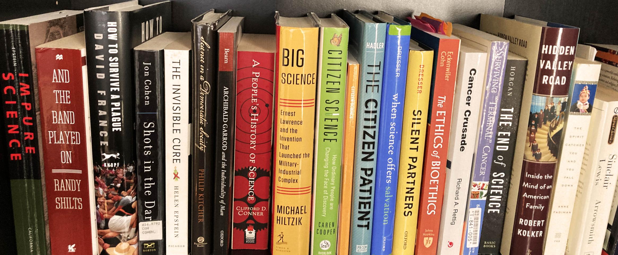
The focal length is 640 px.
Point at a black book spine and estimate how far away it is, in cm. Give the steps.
Location: (110, 91)
Edge pixels: (104, 228), (106, 13)
Apparent span = sqrt((106 - 104)^2 + (228 - 13)^2) = 215 px
True span ≈ 22.0 cm
Distance = focal length * true span / apparent span = 640 * 22.0 / 215 = 65.5 cm
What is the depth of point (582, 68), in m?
0.70
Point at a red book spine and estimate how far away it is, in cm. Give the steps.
Location: (252, 150)
Edge pixels: (250, 248), (256, 53)
Apparent span = sqrt((256 - 250)^2 + (248 - 53)^2) = 195 px
True span ≈ 21.5 cm
Distance = focal length * true span / apparent span = 640 * 21.5 / 195 = 70.6 cm
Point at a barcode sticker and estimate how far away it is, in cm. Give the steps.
Location: (473, 227)
Edge pixels: (471, 247), (475, 208)
Apparent span = sqrt((475 - 471)^2 + (247 - 208)^2) = 39 px
True span ≈ 4.5 cm
Distance = focal length * true span / apparent span = 640 * 4.5 / 39 = 73.8 cm
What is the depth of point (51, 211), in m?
0.68
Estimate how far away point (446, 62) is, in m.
0.67
